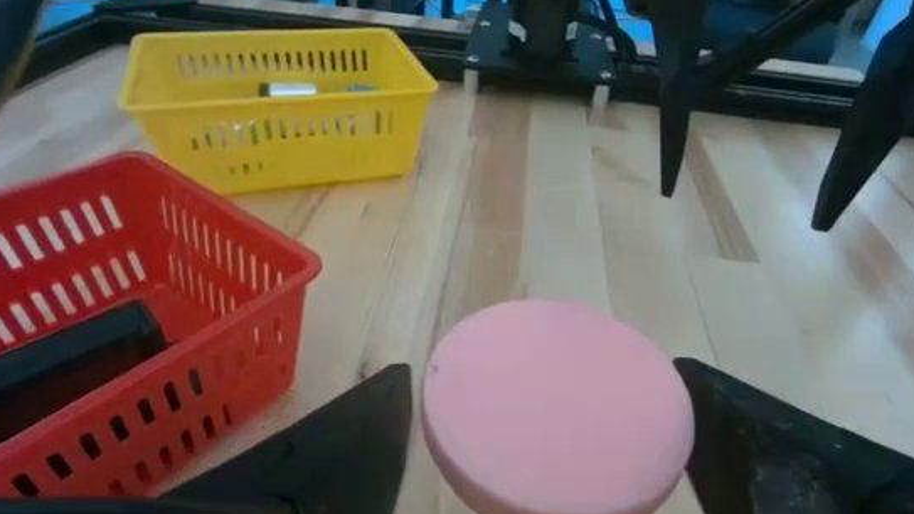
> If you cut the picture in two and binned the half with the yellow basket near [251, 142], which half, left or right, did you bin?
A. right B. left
B. left
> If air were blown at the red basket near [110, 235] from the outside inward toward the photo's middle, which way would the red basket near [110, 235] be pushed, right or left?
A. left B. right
B. right
